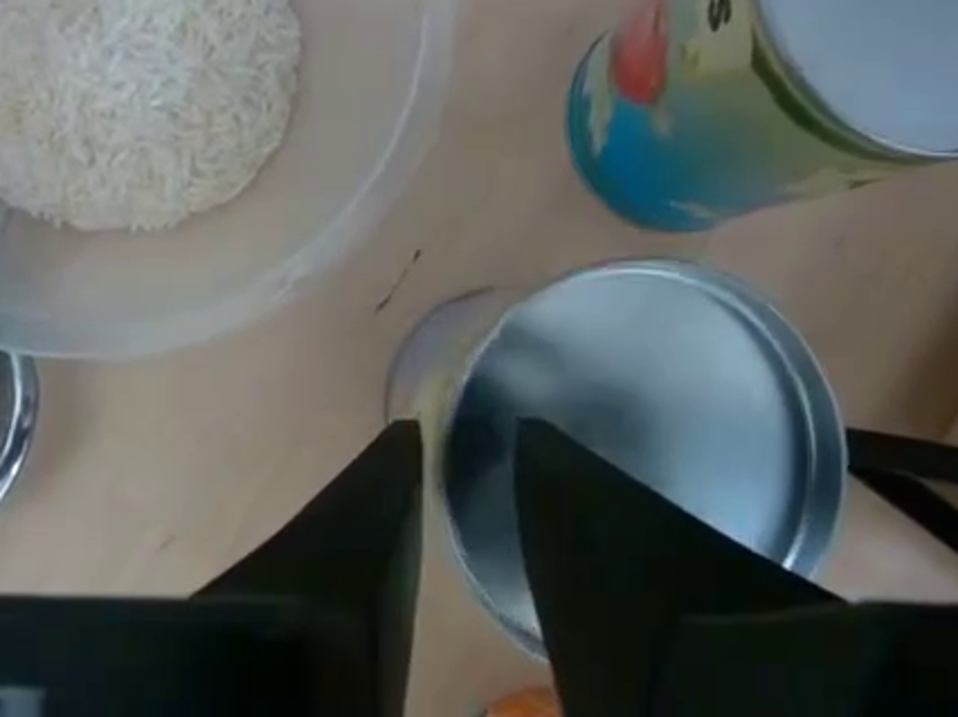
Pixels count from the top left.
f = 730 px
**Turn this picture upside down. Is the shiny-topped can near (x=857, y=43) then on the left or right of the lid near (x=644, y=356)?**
Left

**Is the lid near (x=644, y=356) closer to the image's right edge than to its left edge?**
Yes

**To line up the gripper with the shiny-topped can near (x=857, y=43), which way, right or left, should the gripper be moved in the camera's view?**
Right

